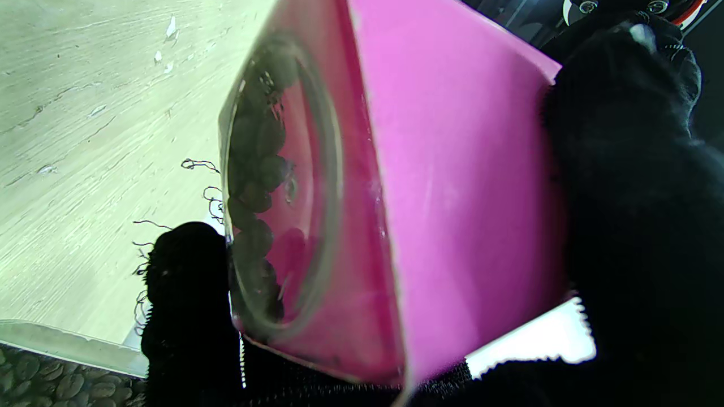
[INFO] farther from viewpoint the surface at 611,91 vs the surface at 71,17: surface at 71,17
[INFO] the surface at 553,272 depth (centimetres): 7.2
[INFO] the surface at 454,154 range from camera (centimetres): 6.5
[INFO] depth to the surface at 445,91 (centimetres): 6.7
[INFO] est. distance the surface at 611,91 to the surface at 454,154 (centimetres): 3.5
